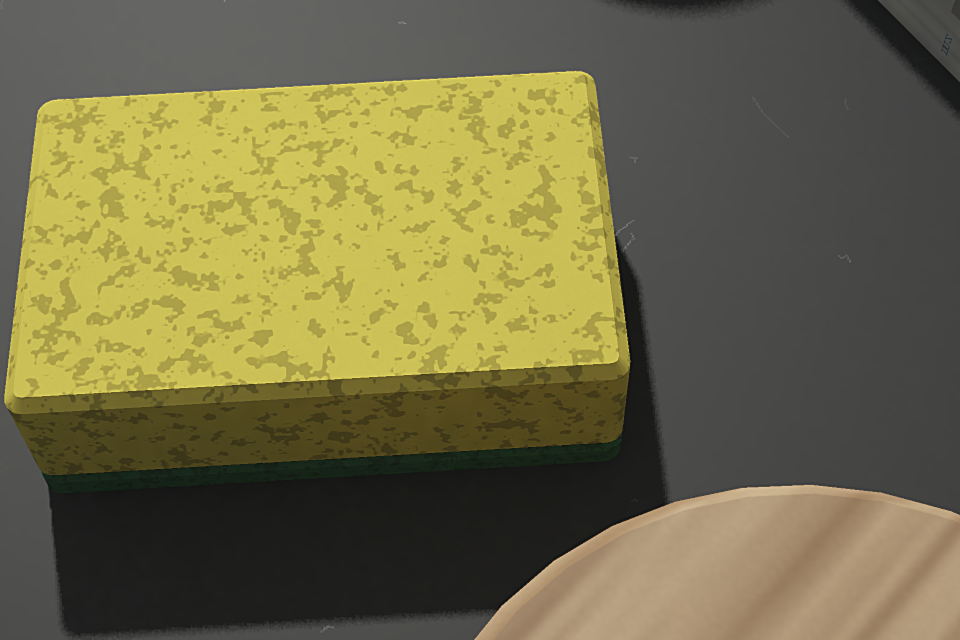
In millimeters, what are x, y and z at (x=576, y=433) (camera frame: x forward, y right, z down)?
(283, 17, 20)

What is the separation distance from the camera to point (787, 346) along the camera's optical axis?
1.004ft

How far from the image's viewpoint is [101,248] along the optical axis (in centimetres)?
28.2

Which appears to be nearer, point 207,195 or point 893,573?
point 893,573

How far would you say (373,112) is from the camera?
29.8cm

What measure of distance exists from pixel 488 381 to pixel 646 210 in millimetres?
72

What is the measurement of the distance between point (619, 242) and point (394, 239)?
0.186 feet

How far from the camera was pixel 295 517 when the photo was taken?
289mm

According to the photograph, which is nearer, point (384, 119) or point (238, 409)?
point (238, 409)

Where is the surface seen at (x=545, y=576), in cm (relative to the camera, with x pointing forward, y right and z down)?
(16.1, 0.6, 2.5)

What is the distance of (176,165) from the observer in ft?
0.957

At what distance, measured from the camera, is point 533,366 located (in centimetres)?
26.8

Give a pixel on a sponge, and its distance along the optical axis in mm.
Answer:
(318, 284), 277 mm

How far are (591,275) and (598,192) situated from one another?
0.018 metres

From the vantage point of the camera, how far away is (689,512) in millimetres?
163

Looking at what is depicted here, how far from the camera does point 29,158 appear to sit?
1.095 ft

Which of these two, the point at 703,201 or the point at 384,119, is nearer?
the point at 384,119
